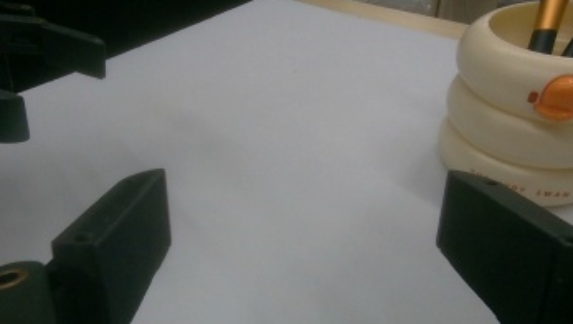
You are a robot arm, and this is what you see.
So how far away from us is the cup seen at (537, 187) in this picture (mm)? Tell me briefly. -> Around 216 mm.
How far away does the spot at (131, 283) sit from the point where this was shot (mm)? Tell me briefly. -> Roughly 73 mm from the viewpoint.
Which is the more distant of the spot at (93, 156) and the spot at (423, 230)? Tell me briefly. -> The spot at (93, 156) sits farther back.
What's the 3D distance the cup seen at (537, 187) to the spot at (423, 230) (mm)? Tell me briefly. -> I get 68 mm.
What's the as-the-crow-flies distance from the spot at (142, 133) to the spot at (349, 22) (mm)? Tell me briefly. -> It's about 315 mm.
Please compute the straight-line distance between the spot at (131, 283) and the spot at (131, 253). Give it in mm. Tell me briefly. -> My estimate is 6 mm.
